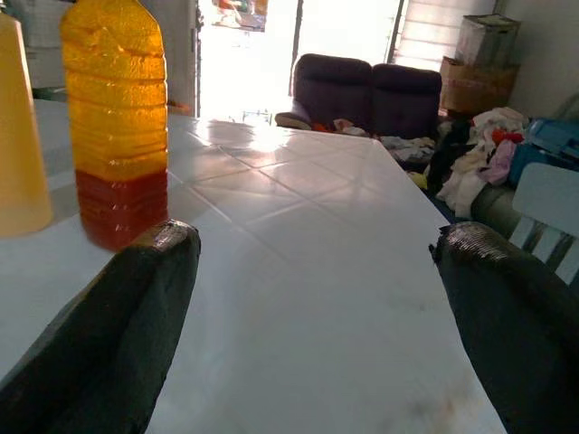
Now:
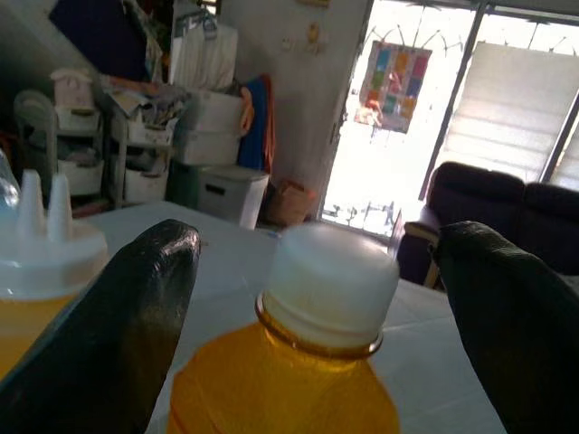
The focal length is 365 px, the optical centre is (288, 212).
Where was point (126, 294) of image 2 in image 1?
on the gripper
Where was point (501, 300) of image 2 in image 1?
on the gripper
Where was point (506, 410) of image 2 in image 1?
on the gripper
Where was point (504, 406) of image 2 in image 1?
on the gripper
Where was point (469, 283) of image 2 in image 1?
on the gripper
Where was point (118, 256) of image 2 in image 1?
on the gripper
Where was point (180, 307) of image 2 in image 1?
on the gripper
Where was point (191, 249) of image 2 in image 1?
on the gripper
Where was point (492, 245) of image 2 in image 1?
on the gripper
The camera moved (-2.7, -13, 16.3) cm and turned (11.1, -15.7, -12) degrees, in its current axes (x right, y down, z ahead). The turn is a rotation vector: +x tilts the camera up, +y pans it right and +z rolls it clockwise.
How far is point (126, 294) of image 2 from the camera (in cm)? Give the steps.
Same point in image 1: it moves with the camera, so can't triangulate
Depth by eye ≈ 6.2 cm
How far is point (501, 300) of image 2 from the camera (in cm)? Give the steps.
Same point in image 1: it moves with the camera, so can't triangulate
Depth by eye ≈ 7.2 cm
